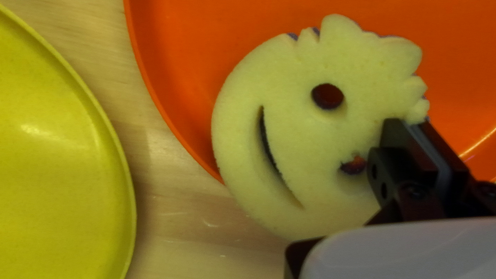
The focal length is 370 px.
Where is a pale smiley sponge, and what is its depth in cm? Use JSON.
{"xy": [309, 201], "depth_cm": 17.2}
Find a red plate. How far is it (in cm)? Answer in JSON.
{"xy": [491, 9], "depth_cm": 20.8}
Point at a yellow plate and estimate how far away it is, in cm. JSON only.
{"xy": [30, 203], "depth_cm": 21.8}
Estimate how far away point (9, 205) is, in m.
0.218
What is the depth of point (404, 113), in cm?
14.8
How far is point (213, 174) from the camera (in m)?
0.196
